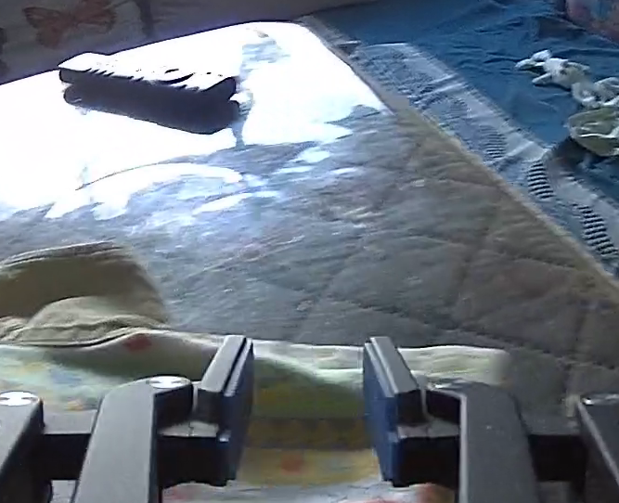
Question: How far from the camera would you say the spot at pixel 468,304 is?
(A) 0.57 m (B) 0.38 m (C) 0.26 m (D) 0.17 m
Answer: (C) 0.26 m

Question: Now determine: the spot at pixel 7,2 or the spot at pixel 260,443, which is farther from the camera?
(A) the spot at pixel 7,2 (B) the spot at pixel 260,443
Answer: (A) the spot at pixel 7,2

Question: Range to the spot at pixel 256,407?
(A) 0.13 m (B) 0.20 m (C) 0.09 m
Answer: (B) 0.20 m

Question: From where the camera is, is the spot at pixel 185,459 the more distant one compared to the spot at pixel 239,177?
(A) Yes (B) No
Answer: (B) No

Question: Where along the depth axis is the spot at pixel 318,315, counting from the camera?
(A) 0.17 m (B) 0.41 m (C) 0.26 m (D) 0.11 m
Answer: (C) 0.26 m

Question: Give me the direct distance from the spot at pixel 239,177 to the spot at pixel 318,315.
(A) 0.05 m (B) 0.19 m (C) 0.12 m (D) 0.08 m
Answer: (C) 0.12 m

